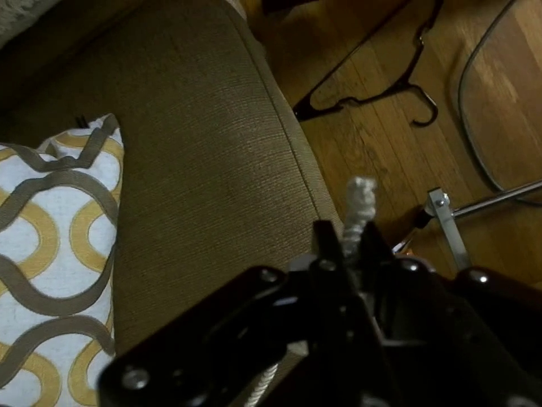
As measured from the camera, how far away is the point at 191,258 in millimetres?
516

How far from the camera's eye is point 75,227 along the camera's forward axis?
1.555ft

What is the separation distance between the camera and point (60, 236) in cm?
46.5

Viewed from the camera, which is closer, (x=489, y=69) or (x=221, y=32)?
(x=221, y=32)

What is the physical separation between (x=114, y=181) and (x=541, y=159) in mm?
810

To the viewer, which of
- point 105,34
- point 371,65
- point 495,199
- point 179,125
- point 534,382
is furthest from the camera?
point 371,65

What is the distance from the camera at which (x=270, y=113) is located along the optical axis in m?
0.522

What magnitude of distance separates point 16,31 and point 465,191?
0.832 meters

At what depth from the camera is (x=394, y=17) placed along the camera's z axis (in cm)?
88.6

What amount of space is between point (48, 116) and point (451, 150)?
0.756 meters

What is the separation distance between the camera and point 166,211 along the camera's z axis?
0.520m

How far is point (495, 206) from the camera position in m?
0.862

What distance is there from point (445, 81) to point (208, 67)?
0.576 m

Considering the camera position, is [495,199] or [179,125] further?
[495,199]

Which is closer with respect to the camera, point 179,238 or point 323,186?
point 179,238

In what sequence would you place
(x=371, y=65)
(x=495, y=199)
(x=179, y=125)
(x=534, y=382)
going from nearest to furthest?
(x=534, y=382) < (x=179, y=125) < (x=495, y=199) < (x=371, y=65)

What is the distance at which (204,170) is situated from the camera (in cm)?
50.5

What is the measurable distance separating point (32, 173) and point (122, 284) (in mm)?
178

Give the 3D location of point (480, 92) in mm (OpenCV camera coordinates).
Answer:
(430, -229, 858)

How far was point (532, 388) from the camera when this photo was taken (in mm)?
73

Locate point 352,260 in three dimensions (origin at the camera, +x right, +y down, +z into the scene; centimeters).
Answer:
(3.2, 2.2, 16.2)

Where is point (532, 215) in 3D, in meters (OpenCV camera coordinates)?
(0.533, 0.025, 0.849)

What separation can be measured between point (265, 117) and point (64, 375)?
38.3cm
